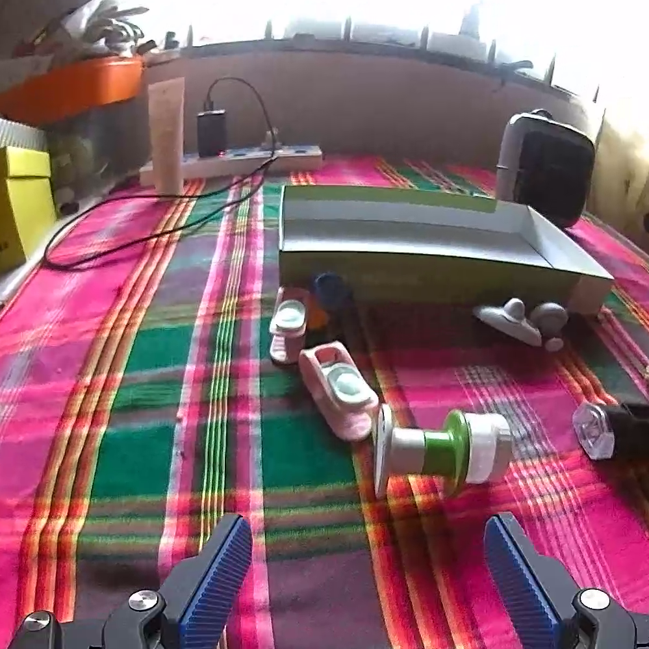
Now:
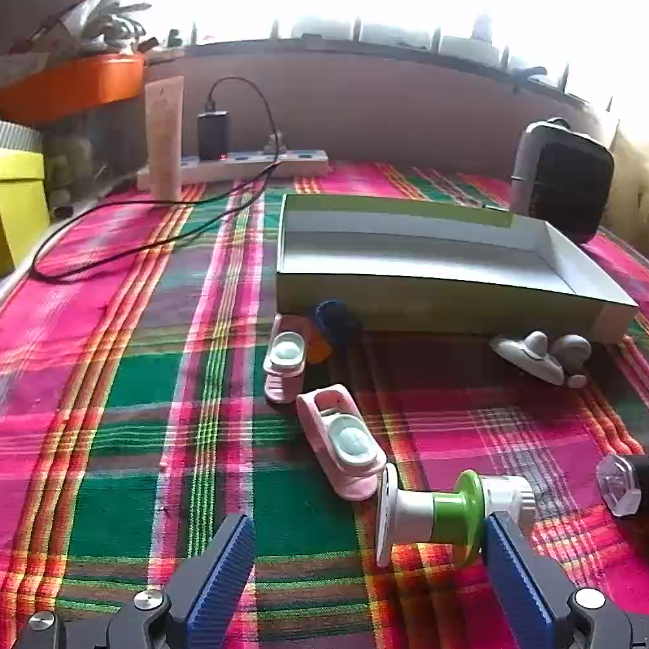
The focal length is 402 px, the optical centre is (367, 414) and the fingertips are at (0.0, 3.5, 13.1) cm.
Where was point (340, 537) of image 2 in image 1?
[339, 470]
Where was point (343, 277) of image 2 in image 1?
[339, 254]
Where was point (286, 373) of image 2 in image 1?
[289, 333]
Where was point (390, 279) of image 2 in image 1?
[382, 255]
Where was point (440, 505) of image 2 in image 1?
[430, 440]
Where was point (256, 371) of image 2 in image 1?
[262, 337]
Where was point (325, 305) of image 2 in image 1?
[323, 277]
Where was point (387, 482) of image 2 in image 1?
[383, 419]
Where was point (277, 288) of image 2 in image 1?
[279, 265]
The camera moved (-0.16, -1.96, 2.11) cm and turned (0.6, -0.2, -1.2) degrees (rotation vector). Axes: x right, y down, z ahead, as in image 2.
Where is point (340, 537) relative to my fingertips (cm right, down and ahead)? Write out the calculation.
Same point in image 1: (339, 470)
Lens distortion: small
With the camera's turn undone = (339, 470) rotated by (-0.6, 0.2, 1.2) degrees = (339, 474)
Parallax in y = 474 - 537 = -63 px
Pixels from centre = 474 - 414 = 60 px
Depth = (focal length · move down - pixels from centre · move ahead) / parallax = (402 · (-1.96) - 60 · 2.11) / (-63) = (-787.92 - 126.6) / (-63) = -914.52 / (-63) = 14.5 cm
Right of the camera ≈ -1.0 cm
Down from the camera ≈ 4.6 cm
Offset = (right, down, depth) - fingertips = (-1.0, 4.6, 14.5) - (0.0, 3.5, 13.1) = (-1.0, 1.1, 1.4) cm
Between the fingers? maybe
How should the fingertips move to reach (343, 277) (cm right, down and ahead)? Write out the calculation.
Same point in image 1: (339, 254)
Lens distortion: too large to triangulate
Estimated depth ≈ 19.0 cm
Right of the camera ≈ -1.2 cm
Down from the camera ≈ -6.8 cm
Offset = (right, down, depth) - fingertips = (-1.2, -6.8, 19.0) - (0.0, 3.5, 13.1) = (-1.2, -10.3, 5.9) cm
Between the fingers? no
